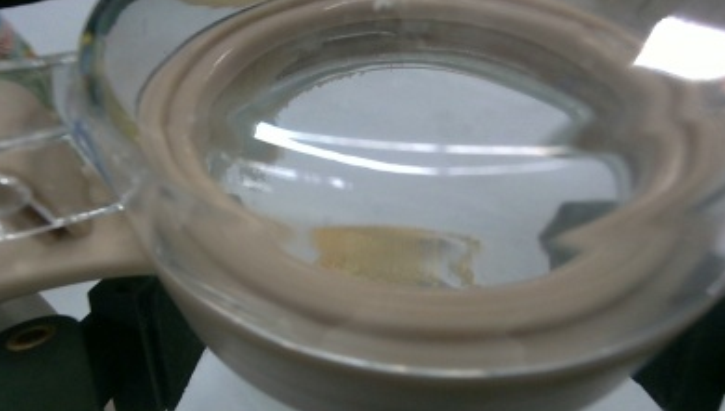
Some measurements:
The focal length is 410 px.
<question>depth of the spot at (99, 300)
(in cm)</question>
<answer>6.2 cm</answer>
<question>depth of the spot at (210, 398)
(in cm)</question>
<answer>13.4 cm</answer>
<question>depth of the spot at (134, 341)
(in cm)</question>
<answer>6.4 cm</answer>
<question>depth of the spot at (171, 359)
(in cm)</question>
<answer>6.9 cm</answer>
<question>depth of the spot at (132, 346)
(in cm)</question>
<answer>6.5 cm</answer>
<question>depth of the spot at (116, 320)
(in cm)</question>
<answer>6.3 cm</answer>
